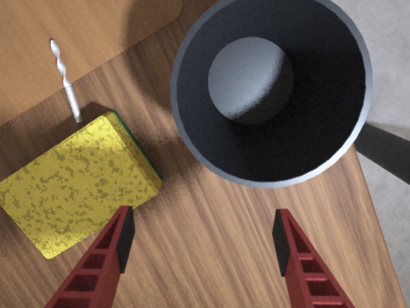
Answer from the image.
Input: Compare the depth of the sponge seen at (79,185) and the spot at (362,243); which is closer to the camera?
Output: the sponge seen at (79,185)
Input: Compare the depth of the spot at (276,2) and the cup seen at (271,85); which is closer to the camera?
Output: the spot at (276,2)
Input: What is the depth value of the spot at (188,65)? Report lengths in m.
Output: 0.160m
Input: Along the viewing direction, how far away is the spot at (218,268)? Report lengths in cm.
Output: 26.7cm
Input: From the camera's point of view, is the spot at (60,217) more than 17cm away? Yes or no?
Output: yes
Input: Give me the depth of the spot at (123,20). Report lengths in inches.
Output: 8.4in
